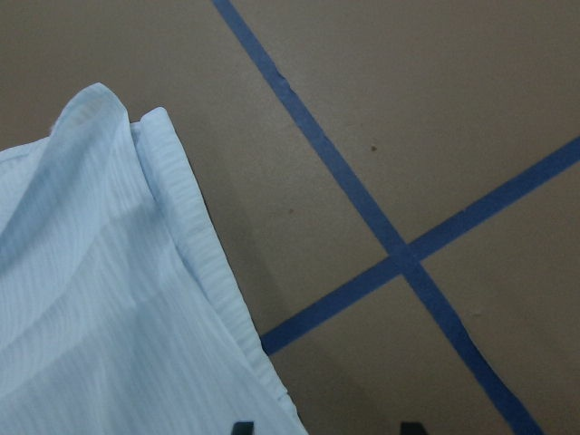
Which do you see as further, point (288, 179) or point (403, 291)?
point (288, 179)

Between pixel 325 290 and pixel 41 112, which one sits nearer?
pixel 325 290

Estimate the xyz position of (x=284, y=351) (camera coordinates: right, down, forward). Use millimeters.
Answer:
(-3, 63, 195)

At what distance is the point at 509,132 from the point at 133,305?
208 millimetres

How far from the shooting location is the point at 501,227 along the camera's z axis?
0.196 metres

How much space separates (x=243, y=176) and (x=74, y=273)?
0.346ft

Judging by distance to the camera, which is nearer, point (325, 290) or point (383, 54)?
point (325, 290)

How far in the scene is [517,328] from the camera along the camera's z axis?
180 mm

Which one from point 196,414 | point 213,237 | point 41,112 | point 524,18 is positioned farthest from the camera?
point 41,112

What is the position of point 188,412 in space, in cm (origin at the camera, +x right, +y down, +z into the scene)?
(-4.6, 8.7, 18.6)

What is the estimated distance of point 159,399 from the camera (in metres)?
0.192

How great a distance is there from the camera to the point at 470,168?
0.684ft

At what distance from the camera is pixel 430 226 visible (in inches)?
7.97

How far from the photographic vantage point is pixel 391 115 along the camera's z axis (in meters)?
0.226

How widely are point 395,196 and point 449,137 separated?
4.2cm

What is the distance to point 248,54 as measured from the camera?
259mm

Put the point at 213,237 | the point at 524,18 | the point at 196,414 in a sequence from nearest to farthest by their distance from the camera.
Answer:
the point at 196,414 < the point at 213,237 < the point at 524,18

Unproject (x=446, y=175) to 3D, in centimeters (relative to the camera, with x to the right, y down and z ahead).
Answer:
(7.8, -2.0, 21.0)

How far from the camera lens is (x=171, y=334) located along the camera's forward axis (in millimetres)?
200

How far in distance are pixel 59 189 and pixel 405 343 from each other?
0.697ft

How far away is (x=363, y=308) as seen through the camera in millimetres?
195

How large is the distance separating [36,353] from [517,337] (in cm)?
23.2

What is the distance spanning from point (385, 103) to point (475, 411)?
15.5 cm
